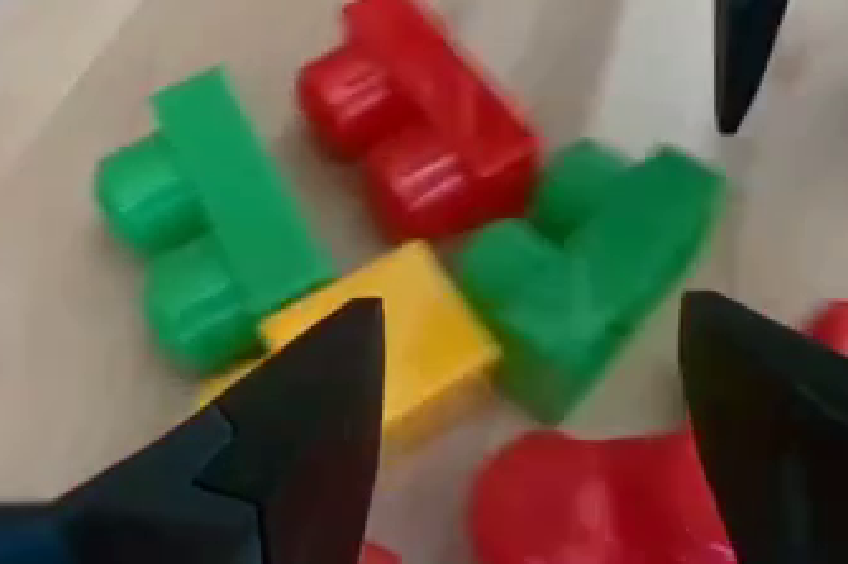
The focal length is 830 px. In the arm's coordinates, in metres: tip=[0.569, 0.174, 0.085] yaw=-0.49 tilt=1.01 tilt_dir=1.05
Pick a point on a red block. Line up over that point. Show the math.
Red block: pixel (608, 522)
Spot straight below the gripper: (491, 466)
Gap right in the picture ≈ 0.020 m
Gap up in the picture ≈ -0.011 m
Picture right, in the arm's axes = (cos(yaw), sin(yaw)) = (cos(-0.49), sin(-0.49)) = (0.882, -0.471)
Picture up, in the arm's axes = (-sin(yaw), cos(yaw)) = (0.471, 0.882)
Move = gap right · picture right + gap up · picture up = 0.020 · (0.882, -0.471) + (-0.011) · (0.471, 0.882) = (0.012, -0.019) m
New position = tip + move = (0.569, 0.174) + (0.012, -0.019) = (0.581, 0.155) m
Length of the move = √(0.012² + (-0.019)²) = 0.022 m
Lined up before moving (within 0.02 m)? 0.022 ≥ 0.02, so no
